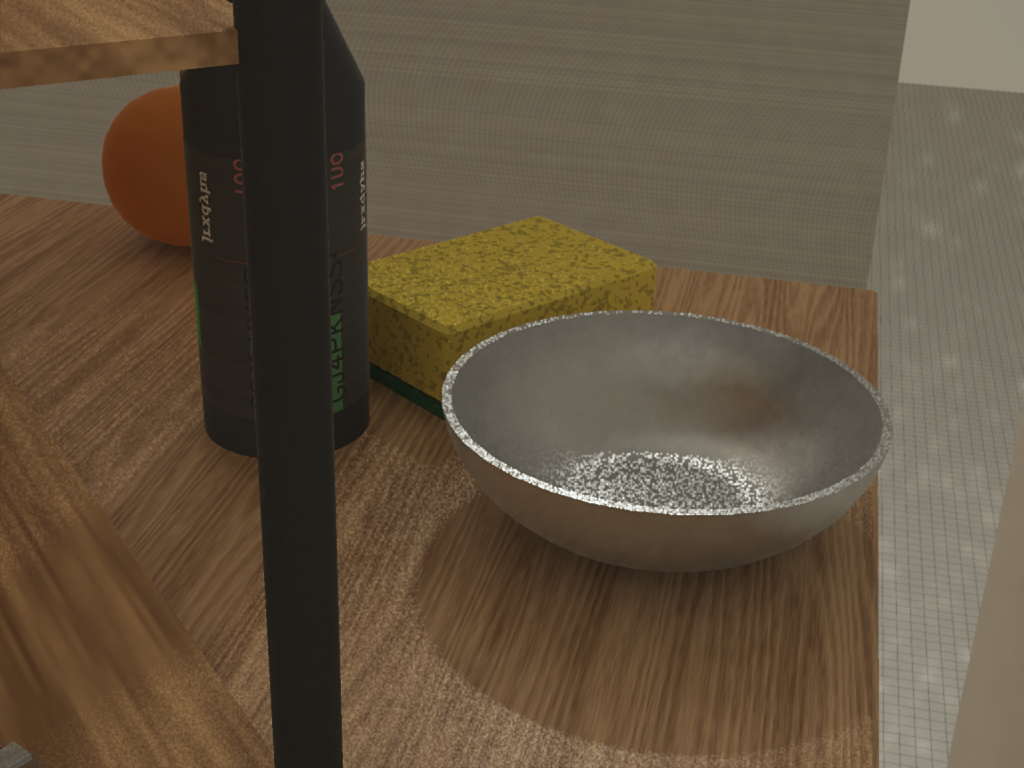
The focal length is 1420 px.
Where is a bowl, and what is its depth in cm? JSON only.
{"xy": [665, 436], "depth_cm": 50.0}
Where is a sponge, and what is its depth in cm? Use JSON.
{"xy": [488, 296], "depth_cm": 53.0}
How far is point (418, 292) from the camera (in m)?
0.532
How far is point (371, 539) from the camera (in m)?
0.447
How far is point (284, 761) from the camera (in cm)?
31.7
